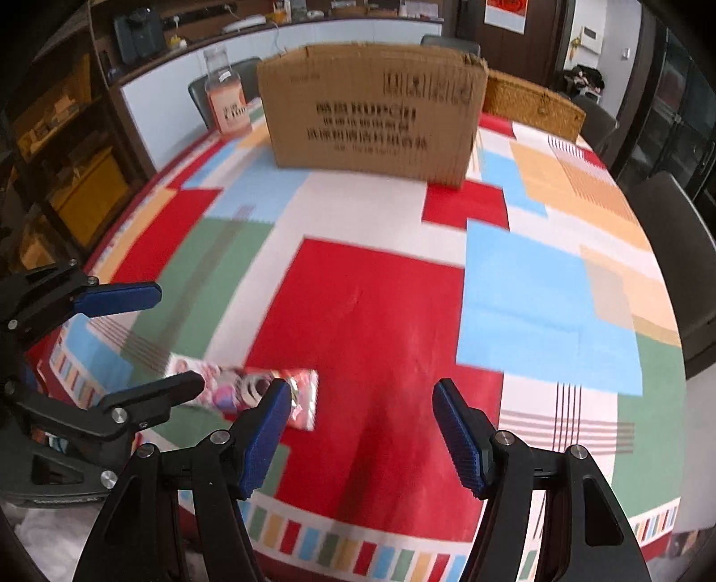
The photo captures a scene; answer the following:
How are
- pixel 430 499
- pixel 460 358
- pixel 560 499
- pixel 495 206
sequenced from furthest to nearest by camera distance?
pixel 495 206
pixel 460 358
pixel 430 499
pixel 560 499

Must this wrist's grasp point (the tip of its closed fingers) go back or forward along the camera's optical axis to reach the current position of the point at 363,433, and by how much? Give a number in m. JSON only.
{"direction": "forward", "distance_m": 0.036}

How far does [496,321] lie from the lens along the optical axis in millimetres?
203

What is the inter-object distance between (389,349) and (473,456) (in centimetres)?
12.5

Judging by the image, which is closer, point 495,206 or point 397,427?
point 397,427

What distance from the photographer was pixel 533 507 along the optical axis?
0.418ft

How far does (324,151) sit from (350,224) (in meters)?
0.107

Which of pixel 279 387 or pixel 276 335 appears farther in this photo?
pixel 276 335

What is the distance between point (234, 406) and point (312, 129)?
27.9 cm

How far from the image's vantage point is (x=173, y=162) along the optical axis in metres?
0.369

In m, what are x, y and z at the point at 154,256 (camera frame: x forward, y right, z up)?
(0.252, -0.243, 0.061)

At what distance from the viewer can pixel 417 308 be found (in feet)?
0.691

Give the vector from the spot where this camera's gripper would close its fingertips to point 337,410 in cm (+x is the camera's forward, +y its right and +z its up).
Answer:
(4.4, -1.7, -3.1)

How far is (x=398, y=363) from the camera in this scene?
18.9cm

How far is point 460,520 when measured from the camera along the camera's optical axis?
131mm

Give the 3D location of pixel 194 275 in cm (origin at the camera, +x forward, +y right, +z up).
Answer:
(23.5, -16.5, 3.3)

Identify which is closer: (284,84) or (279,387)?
(279,387)

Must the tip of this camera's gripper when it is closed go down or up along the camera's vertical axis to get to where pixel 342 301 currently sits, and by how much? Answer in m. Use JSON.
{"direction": "up", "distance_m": 0.042}

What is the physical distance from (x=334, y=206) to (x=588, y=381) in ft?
0.974

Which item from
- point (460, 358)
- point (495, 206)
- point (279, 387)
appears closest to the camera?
point (279, 387)

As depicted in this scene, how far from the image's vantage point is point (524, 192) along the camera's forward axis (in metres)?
0.291

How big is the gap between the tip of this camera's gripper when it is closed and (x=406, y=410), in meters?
0.060

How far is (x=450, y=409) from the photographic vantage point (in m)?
0.096

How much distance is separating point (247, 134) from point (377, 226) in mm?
350

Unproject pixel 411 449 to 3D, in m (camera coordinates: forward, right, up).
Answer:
(0.159, 0.032, -0.090)

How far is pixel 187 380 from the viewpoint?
0.107 metres

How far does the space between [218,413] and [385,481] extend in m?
0.125
